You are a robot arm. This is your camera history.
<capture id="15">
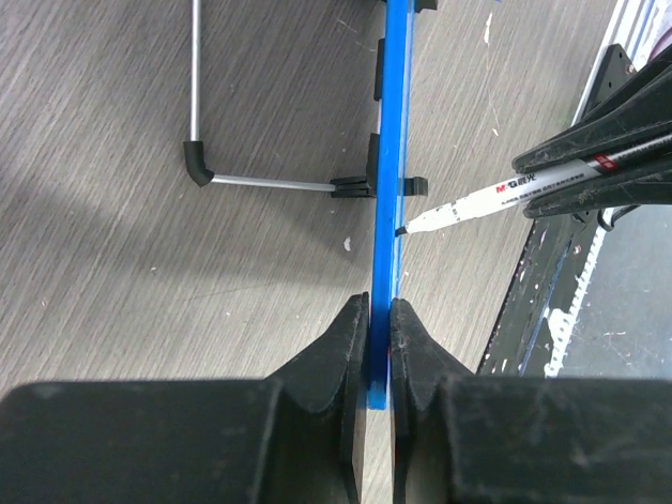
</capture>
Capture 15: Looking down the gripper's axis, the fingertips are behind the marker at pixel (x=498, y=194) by 4.6 centimeters.
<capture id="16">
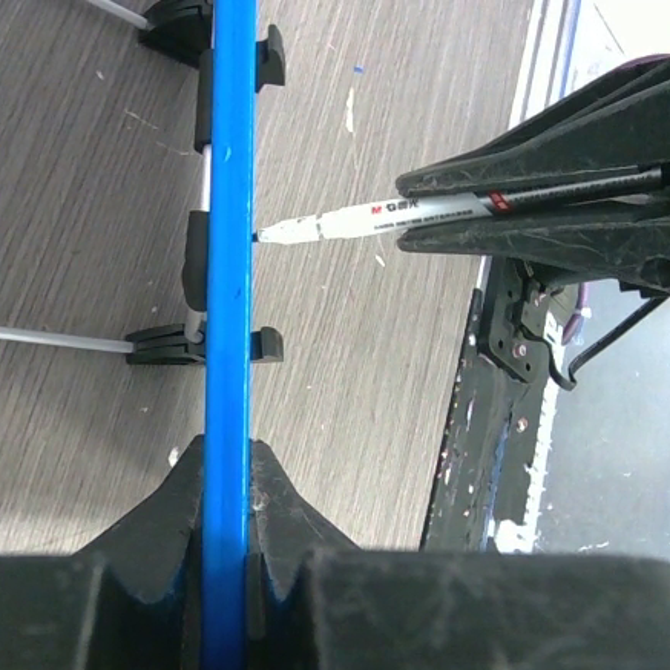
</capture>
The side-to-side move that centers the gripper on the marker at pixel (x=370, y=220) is 4.5 centimeters to the right.
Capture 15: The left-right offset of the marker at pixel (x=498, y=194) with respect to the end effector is 4.6 centimeters to the right.
